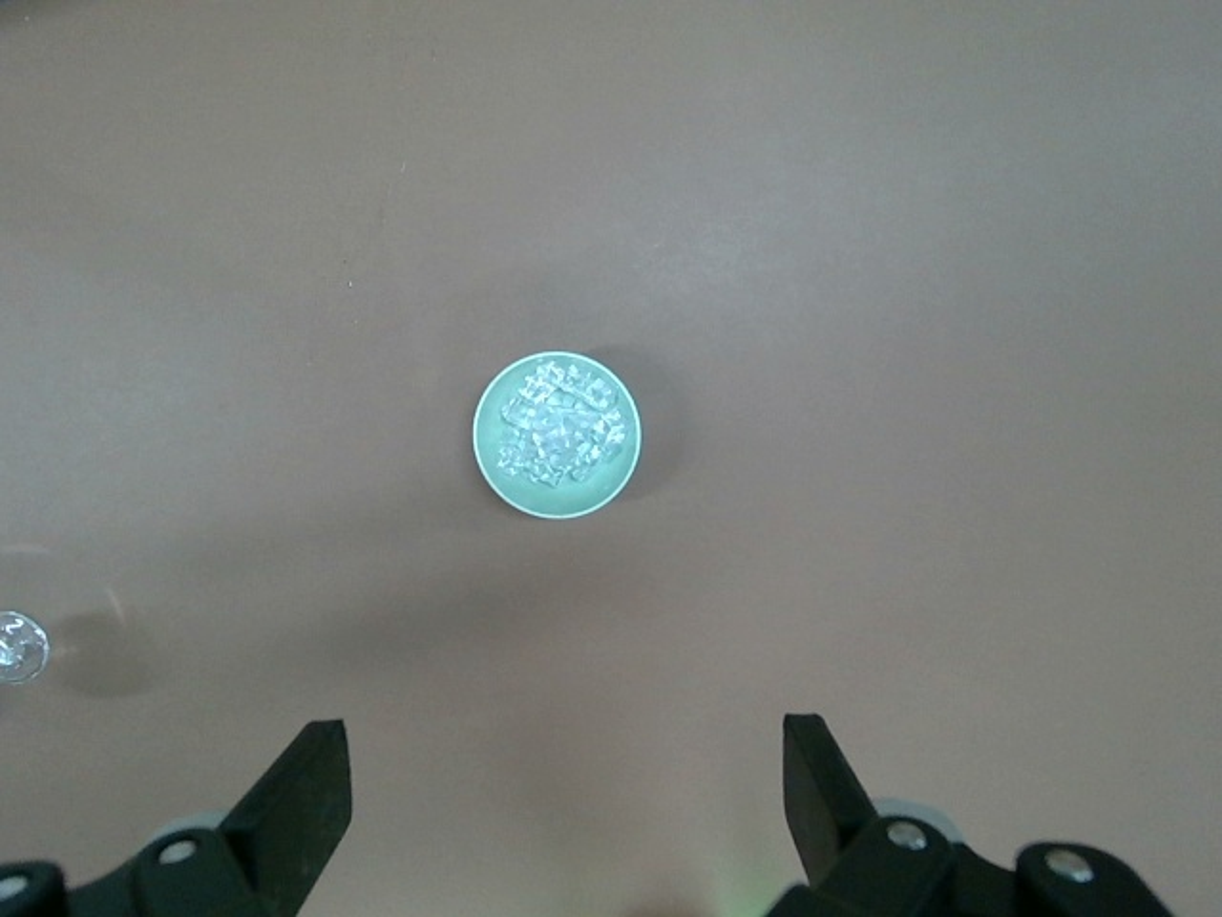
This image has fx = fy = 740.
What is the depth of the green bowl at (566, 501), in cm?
60.2
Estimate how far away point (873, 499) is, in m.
0.642
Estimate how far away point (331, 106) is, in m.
0.605
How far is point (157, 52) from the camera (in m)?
0.602
